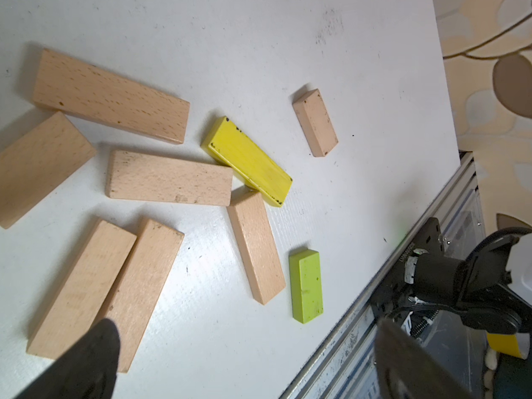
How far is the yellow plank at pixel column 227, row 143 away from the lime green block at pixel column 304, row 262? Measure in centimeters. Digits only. 13.3
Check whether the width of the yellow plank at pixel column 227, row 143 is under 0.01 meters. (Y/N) N.
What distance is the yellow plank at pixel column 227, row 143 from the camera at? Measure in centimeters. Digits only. 22.2
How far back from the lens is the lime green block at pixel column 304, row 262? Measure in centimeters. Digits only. 27.2
